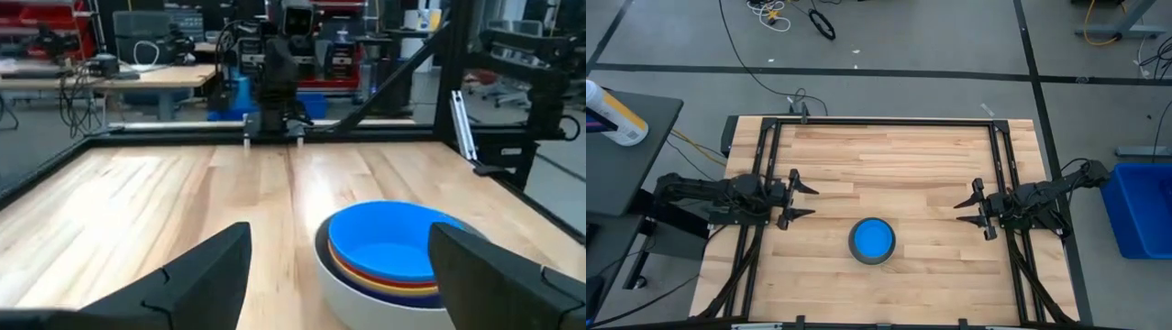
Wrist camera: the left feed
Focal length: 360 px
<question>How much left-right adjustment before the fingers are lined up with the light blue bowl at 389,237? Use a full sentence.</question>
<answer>Centering the tool tip on the light blue bowl at 389,237 calls for a sideways translation of 2.7 inches to the right.</answer>
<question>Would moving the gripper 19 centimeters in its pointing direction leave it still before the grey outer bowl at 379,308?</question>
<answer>No.</answer>
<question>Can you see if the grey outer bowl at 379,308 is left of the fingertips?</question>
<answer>No.</answer>
